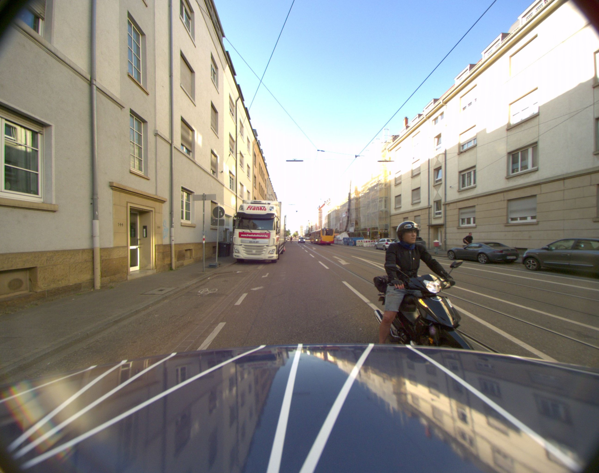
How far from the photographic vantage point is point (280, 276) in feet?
29.0

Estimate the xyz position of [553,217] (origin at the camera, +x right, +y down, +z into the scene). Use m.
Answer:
(14.23, -1.21, 11.85)

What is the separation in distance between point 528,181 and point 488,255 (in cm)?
597

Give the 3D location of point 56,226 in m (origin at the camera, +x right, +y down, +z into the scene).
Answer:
(-5.47, -0.28, 4.70)

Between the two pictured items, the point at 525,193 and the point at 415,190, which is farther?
the point at 415,190

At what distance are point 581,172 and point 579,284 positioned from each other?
7373 mm

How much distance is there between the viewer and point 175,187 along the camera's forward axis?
951 centimetres

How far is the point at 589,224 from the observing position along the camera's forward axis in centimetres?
1040

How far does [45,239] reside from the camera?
4498 mm

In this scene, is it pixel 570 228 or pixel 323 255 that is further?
pixel 323 255

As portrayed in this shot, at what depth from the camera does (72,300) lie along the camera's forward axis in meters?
5.02

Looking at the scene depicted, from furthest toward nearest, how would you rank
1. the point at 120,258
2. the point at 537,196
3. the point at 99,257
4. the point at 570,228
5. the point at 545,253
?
the point at 537,196, the point at 570,228, the point at 545,253, the point at 120,258, the point at 99,257

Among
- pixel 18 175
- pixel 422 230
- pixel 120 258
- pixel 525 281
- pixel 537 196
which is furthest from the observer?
pixel 422 230

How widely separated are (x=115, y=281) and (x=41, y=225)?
240 centimetres

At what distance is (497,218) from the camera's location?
15.0 metres

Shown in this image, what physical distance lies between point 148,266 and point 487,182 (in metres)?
21.9

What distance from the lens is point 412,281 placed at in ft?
8.39

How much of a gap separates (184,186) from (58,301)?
22.6 ft

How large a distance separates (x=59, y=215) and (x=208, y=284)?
4028 millimetres

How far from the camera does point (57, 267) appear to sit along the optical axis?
15.5ft

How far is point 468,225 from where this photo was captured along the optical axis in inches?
700

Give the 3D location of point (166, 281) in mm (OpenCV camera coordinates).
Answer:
(-4727, 1495, 7434)

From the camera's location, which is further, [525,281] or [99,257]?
[525,281]
